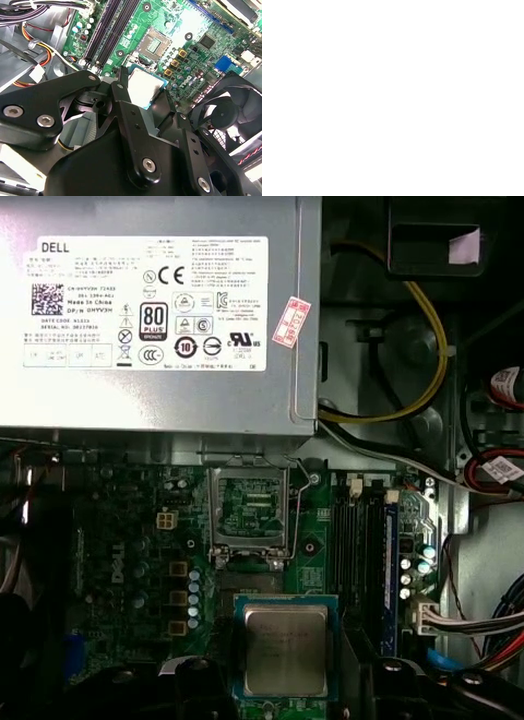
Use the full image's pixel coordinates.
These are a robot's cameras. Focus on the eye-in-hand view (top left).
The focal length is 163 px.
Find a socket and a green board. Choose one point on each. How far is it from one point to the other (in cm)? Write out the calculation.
Socket: at (153, 42), depth: about 24.2 cm
Green board: at (172, 24), depth: about 23.1 cm
Difference in the image plane: about 3.3 cm
Depth difference = 24.2 - 23.1 = 1.1 cm
Distance = sqrt(difference in the image plane^2 + depth difference^2) = sqrt(3.3^2 + 1.1^2) = 3.5 cm
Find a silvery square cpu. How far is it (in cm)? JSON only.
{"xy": [145, 86], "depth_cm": 15.2}
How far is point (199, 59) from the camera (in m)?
0.26
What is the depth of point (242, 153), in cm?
16.5
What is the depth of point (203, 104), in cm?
23.9
